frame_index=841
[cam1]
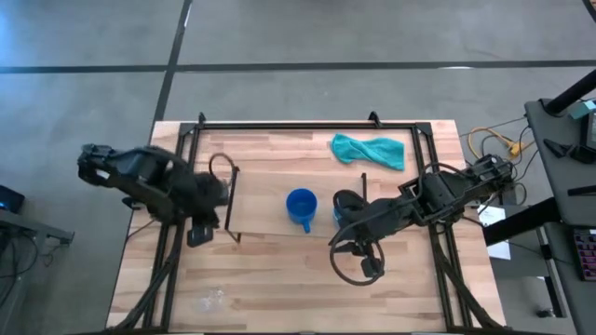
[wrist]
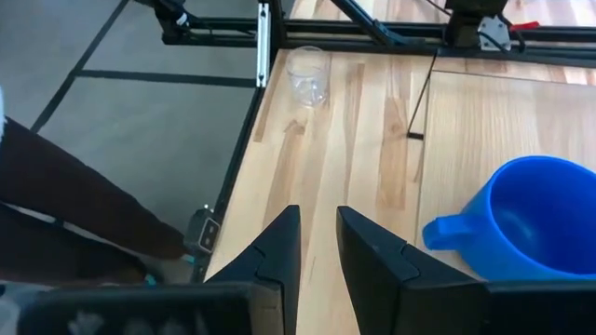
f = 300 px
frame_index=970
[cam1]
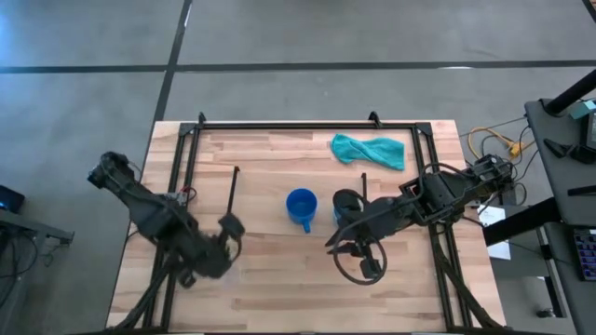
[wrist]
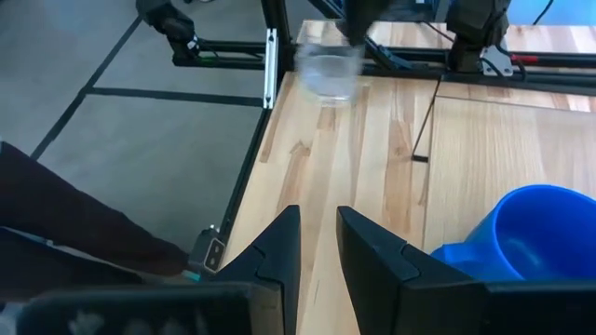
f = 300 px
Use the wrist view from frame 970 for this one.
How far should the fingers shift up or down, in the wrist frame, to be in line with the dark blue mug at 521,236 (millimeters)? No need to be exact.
98 mm down
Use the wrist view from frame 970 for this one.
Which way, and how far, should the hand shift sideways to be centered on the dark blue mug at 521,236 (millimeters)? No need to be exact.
193 mm right
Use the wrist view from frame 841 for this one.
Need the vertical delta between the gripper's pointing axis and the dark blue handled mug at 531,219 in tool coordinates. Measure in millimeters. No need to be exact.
81 mm down
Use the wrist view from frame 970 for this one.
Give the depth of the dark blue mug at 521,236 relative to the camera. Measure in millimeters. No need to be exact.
270 mm
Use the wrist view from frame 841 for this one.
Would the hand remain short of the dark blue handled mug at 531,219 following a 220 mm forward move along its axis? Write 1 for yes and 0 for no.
0
